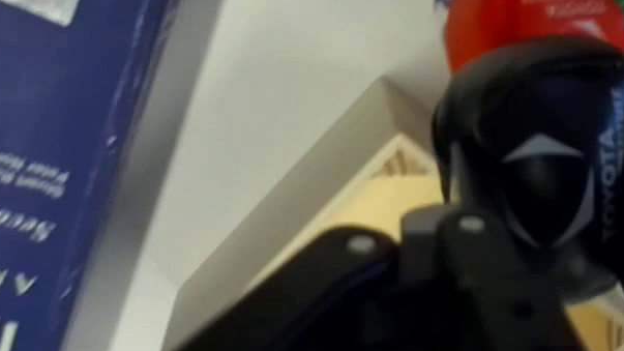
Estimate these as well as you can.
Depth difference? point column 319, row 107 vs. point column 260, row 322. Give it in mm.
Roughly 205 millimetres farther from the camera.

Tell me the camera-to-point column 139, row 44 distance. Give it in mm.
About 257 millimetres from the camera.

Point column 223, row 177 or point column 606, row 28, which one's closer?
I'd say point column 606, row 28.

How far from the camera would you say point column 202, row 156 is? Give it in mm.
That's 320 millimetres.

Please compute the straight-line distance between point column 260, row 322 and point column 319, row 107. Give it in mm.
Roughly 211 millimetres in a straight line.

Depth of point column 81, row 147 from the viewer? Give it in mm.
I'd estimate 270 millimetres.

